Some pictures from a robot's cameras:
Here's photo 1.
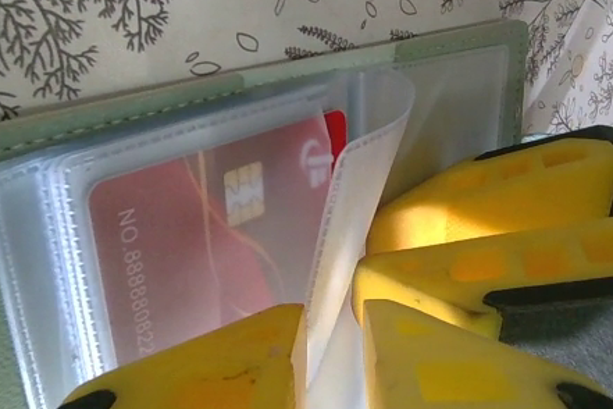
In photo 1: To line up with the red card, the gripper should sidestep left.
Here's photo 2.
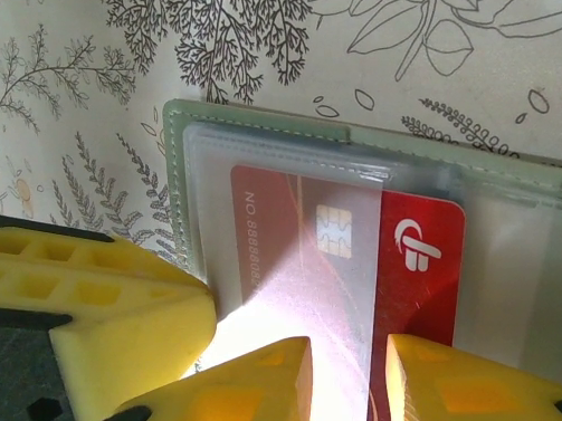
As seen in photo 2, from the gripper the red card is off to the right.
